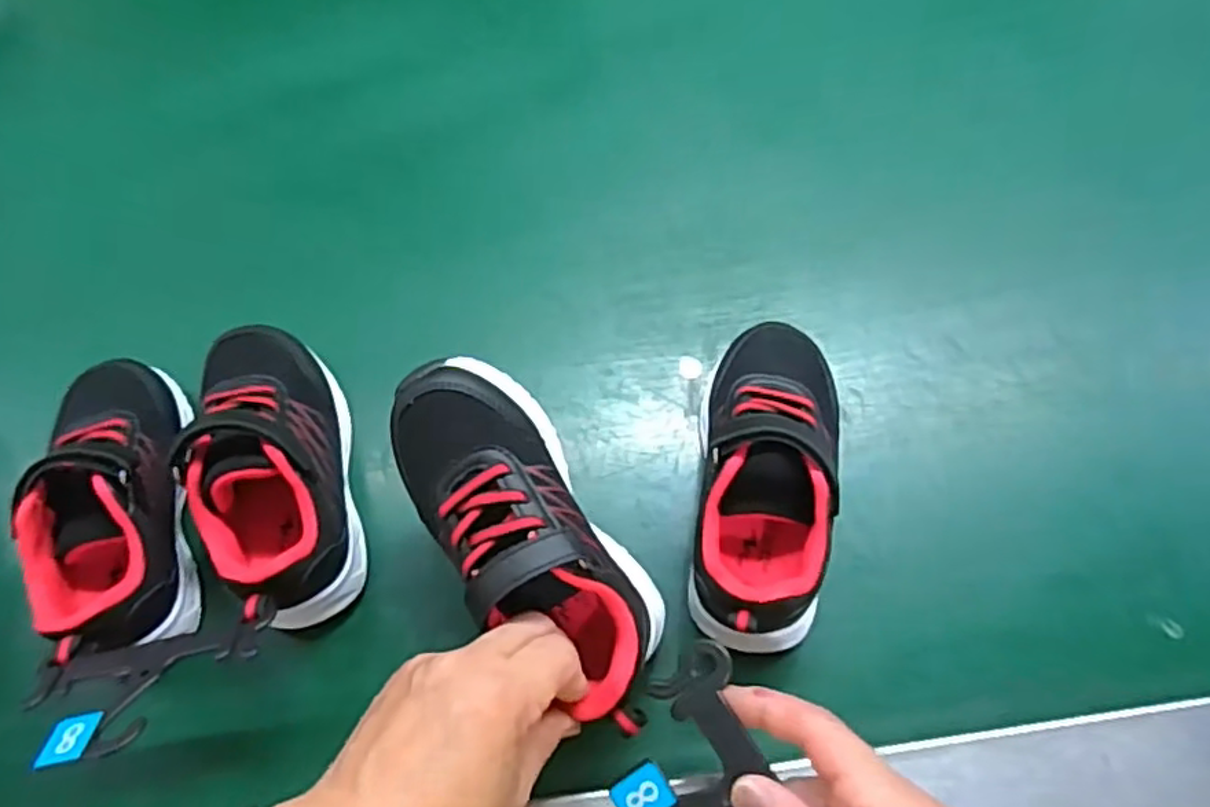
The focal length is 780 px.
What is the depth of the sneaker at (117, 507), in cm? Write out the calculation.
Edge pixels: (96, 364), (111, 649)
Physical size parallel to the image plane ≈ 14.5 cm
Size in pixels = √((111 − 96)² + (649 − 364)²) = 285 px
Distance = focal length × physical size ÷ size in pixels = 780 × 14.5 ÷ 285 = 39.7 cm
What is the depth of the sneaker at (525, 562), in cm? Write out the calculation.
Edge pixels: (412, 372), (639, 727)
Physical size parallel to the image plane ≈ 18.4 cm
Size in pixels = √((639 − 412)² + (727 − 372)²) = 421 px
Distance = focal length × physical size ÷ size in pixels = 780 × 18.4 ÷ 421 = 34.1 cm
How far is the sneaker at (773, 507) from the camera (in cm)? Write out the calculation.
Edge pixels: (785, 323), (752, 653)
Physical size parallel to the image plane ≈ 16.3 cm
Size in pixels = √((785 − 752)² + (653 − 323)²) = 332 px
Distance = focal length × physical size ÷ size in pixels = 780 × 16.3 ÷ 332 = 38.3 cm
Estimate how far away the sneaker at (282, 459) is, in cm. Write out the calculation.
Edge pixels: (249, 324), (288, 630)
Physical size parallel to the image plane ≈ 15.8 cm
Size in pixels = √((288 − 249)² + (630 − 324)²) = 308 px
Distance = focal length × physical size ÷ size in pixels = 780 × 15.8 ÷ 308 = 40.0 cm
